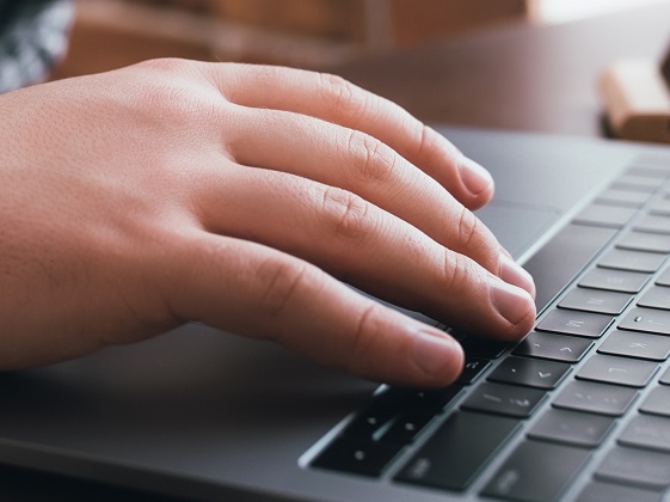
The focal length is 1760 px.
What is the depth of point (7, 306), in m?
0.43
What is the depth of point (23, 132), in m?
0.47
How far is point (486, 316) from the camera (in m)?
0.45
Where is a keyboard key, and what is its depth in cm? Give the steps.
Position in the image: (458, 450)
Opposite edges: (399, 481), (512, 418)
Span in pixels = sqrt((512 - 399)**2 + (481 - 418)**2) = 129 px
Actual span ~ 2.9 cm
Depth = focal length * actual span / span in pixels = 1760 * 2.9 / 129 = 39.6 cm
